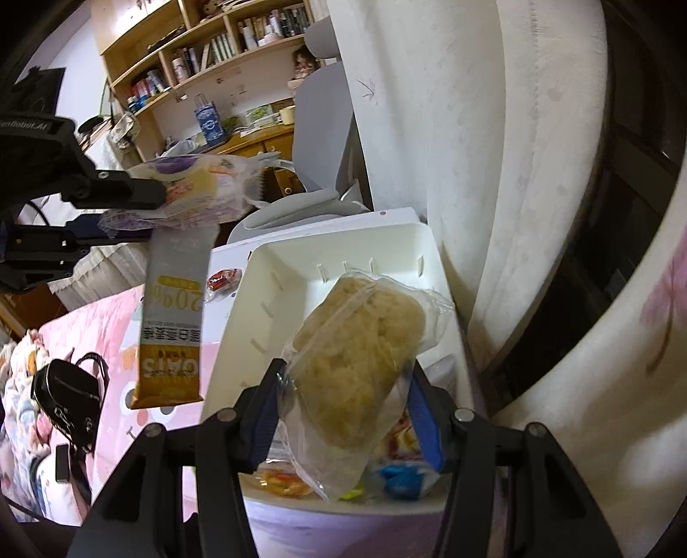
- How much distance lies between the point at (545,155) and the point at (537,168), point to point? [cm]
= 1.2
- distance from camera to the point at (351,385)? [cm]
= 10.1
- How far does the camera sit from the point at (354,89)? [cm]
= 40.9
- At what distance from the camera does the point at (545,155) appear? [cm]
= 9.5
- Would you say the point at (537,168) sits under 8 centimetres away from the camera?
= no
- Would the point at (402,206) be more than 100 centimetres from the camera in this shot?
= no
